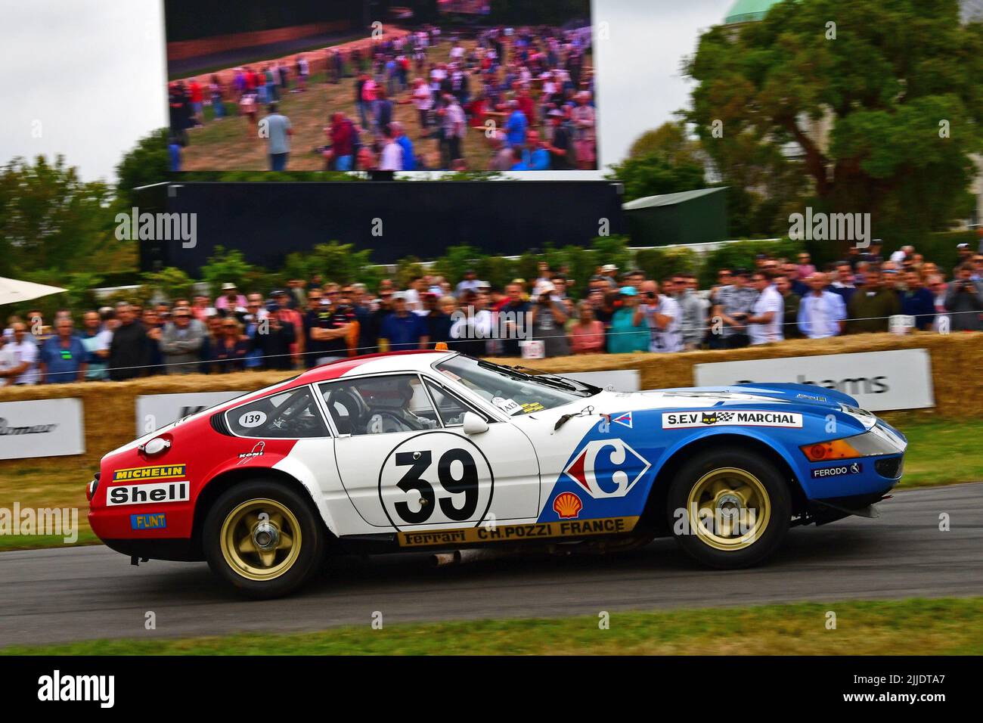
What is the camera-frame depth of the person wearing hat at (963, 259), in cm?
1189.1
